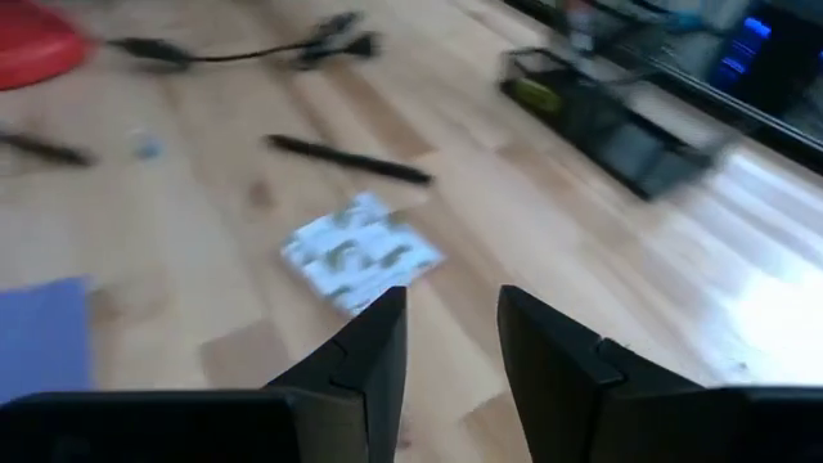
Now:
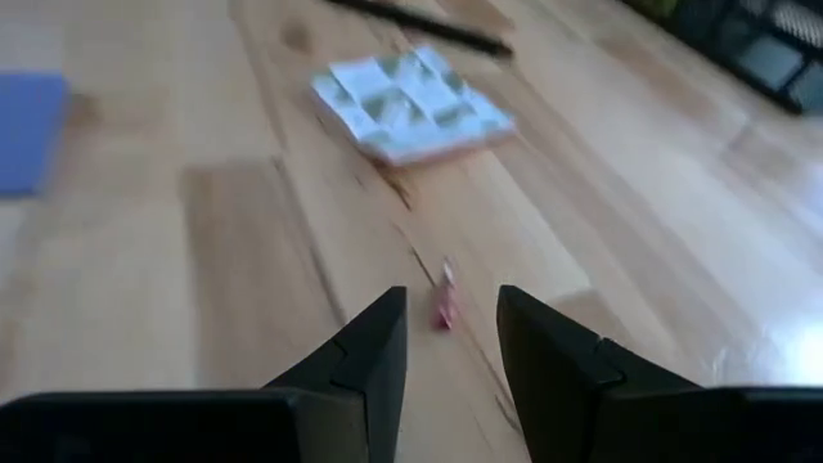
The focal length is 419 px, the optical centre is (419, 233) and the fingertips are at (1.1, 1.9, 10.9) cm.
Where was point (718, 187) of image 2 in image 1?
[587, 277]
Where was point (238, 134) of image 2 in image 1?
[232, 304]
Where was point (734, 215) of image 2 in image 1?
[597, 299]
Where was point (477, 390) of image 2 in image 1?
out of view
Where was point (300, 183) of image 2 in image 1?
[287, 341]
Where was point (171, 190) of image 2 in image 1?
[193, 365]
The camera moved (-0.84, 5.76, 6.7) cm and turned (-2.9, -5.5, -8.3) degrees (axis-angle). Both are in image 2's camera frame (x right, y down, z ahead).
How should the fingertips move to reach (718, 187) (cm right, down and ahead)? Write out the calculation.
Match in image 1: (587, 277)
Lens distortion: small
With the camera's turn undone = (587, 277) rotated by (2.9, 5.5, 8.3) degrees = (627, 285)
Parallax in y = 285 − 187 = 98 px
Pixels from centre = 285 − 233 = 52 px
Depth = (focal length × move down − pixels from centre × move ahead) / parallax = (419 × 5.76 − 52 × 6.7) / 98 = (2413.44 − 348.4) / 98 = 2065.04 / 98 = 21.1 cm
Right of the camera = (x − centre x) × depth / focal length = (718 − 419) × 21.1 / 419 = 15.1 cm
Down from the camera = (y − centre y) × depth / focal length = (187 − 233) × 21.1 / 419 = -2.3 cm
From the fingertips = (right, down, depth) − fingertips = (15.1, -2.3, 21.1) − (1.1, 1.9, 10.9) = (14.0, -4.2, 10.2) cm
Would closing now pinch that exact spot? no
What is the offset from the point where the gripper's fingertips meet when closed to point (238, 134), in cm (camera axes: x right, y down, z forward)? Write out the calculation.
Match in image 1: (232, 304)
Lens distortion: small
With the camera's turn undone = (232, 304) rotated by (2.9, 5.5, 8.3) degrees = (273, 257)
Parallax in y = 257 − 134 = 123 px
Pixels from centre = 257 − 233 = 24 px
Depth = (focal length × move down − pixels from centre × move ahead) / parallax = (419 × 5.76 − 24 × 6.7) / 123 = (2413.44 − 160.8) / 123 = 2252.64 / 123 = 18.3 cm
Right of the camera = (x − centre x) × depth / focal length = (238 − 419) × 18.3 / 419 = -7.9 cm
Down from the camera = (y − centre y) × depth / focal length = (134 − 233) × 18.3 / 419 = -4.3 cm
From the fingertips = (right, down, depth) − fingertips = (-7.9, -4.3, 18.3) − (1.1, 1.9, 10.9) = (-9.0, -6.2, 7.4) cm
Would closing now pinch that exact spot? no
